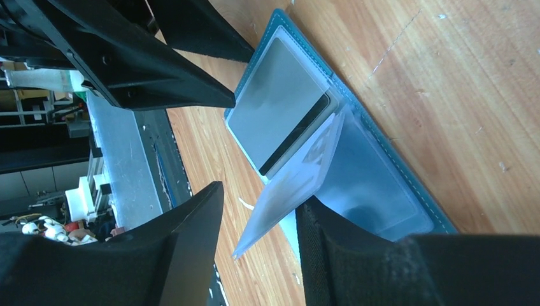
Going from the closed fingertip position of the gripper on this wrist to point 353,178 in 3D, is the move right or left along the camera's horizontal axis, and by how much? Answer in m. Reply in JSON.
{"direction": "right", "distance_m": 0.052}

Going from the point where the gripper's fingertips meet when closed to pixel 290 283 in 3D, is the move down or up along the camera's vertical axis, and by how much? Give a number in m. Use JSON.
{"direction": "down", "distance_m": 0.084}

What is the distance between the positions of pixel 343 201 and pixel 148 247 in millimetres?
117

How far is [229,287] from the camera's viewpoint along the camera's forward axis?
29.5 centimetres

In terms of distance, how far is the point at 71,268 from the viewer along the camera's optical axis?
0.133 feet

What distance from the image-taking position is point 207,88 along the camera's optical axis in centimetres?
17.1

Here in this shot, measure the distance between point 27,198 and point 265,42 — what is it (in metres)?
4.634

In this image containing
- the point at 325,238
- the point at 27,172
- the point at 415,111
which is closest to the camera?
the point at 325,238

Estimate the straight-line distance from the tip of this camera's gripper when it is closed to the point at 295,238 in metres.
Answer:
0.061

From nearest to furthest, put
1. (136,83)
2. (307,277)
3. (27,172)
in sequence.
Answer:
(307,277) < (136,83) < (27,172)

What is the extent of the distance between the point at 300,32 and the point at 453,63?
0.081m

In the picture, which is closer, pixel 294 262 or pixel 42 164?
pixel 294 262

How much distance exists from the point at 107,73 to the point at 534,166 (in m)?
0.211

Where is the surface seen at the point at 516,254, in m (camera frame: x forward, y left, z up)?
(0.032, -0.029, -0.012)

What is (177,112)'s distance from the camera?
0.330 meters

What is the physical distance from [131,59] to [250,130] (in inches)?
3.54

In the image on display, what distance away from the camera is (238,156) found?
24.3 cm

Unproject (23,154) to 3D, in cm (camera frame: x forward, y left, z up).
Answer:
(350.5, 315.7, -4.0)

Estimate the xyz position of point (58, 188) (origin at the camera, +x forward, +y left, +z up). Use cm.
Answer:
(370.8, 285.2, -50.4)

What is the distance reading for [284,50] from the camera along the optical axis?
0.538ft

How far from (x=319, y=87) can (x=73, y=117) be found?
15.366ft

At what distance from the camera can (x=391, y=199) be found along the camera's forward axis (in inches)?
5.18

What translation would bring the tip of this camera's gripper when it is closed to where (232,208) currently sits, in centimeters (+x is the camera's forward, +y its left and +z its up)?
(11.6, 2.8, -3.6)

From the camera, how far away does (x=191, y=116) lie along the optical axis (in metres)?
0.303

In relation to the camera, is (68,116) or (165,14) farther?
(68,116)

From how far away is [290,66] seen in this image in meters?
0.164

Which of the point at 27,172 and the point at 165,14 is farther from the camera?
the point at 27,172
